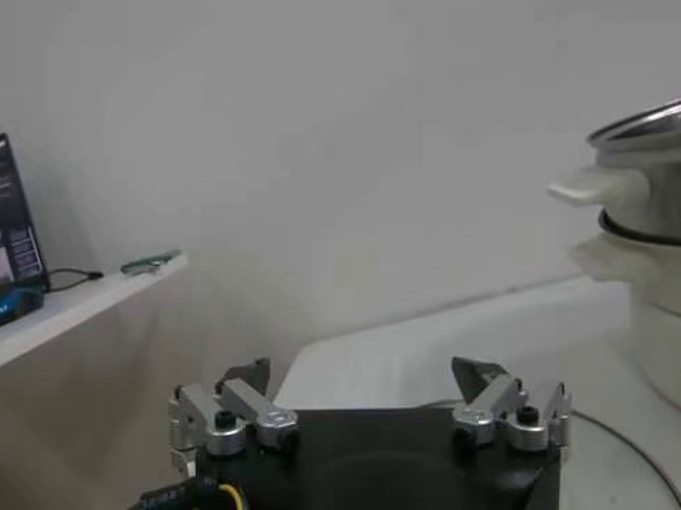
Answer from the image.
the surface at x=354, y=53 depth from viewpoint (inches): 25.7
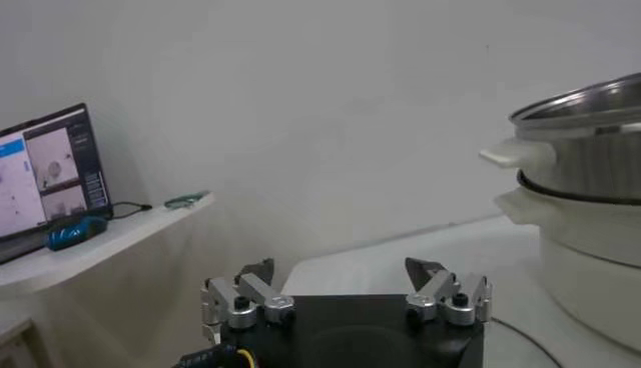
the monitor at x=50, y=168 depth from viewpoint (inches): 28.9
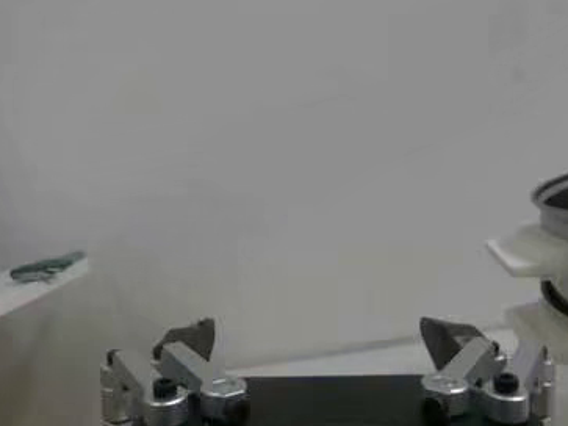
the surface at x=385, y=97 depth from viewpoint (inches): 26.1
